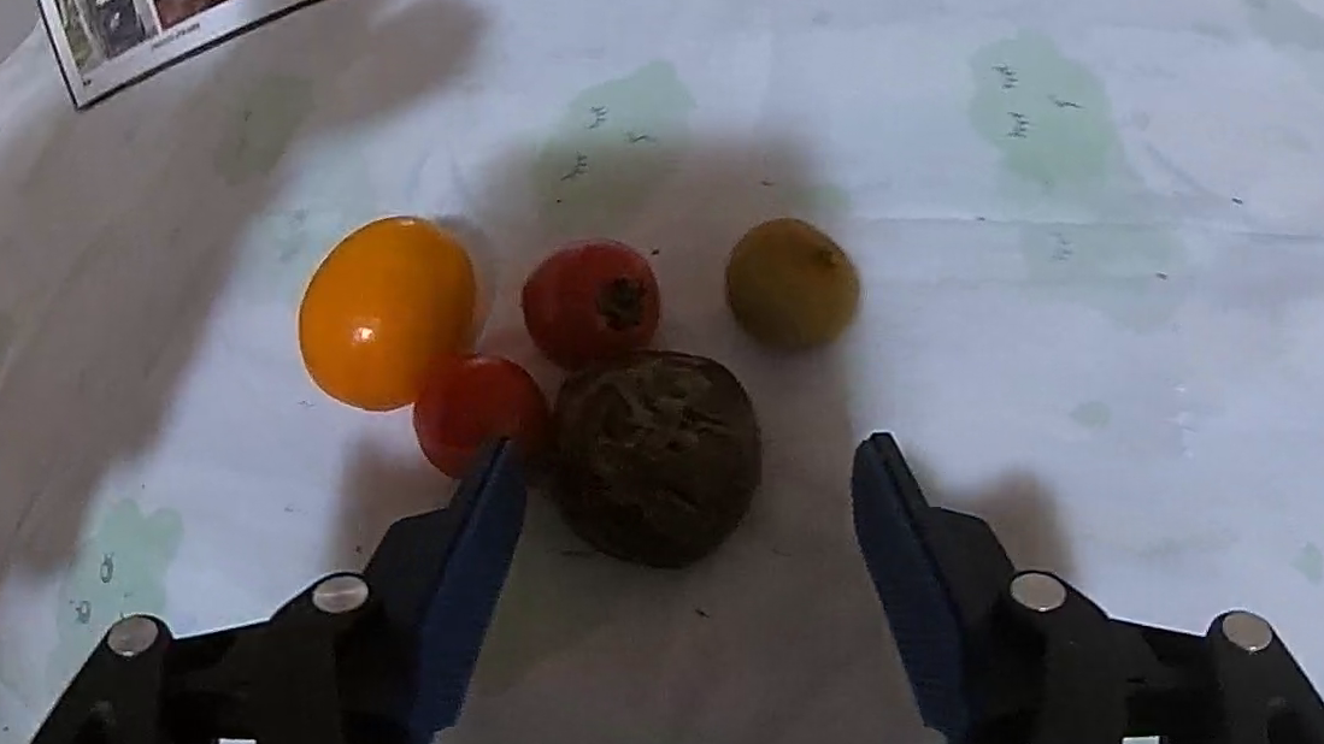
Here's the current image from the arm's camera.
Looking at the picture, what's the actual width of the rough brown fruit located at <660, 452>, in mm? Tell me briefly. -> Approximately 36 millimeters.
What's the depth to the brownish fruit located at <787, 277>, in mm? Tell me briefly. -> 143 millimeters, roughly.
What's the minimum gripper opening that fits around the brownish fruit located at <787, 277>, in mm? Tell me briefly. -> roughly 27 millimeters
The rough brown fruit located at <660, 452> — depth, in mm? Tell me briefly. -> Roughly 120 millimeters.
From where this photo was taken, how far away is the red tomato located at <472, 402>, in mm? Tell me briefly. -> I'd estimate 132 millimeters.
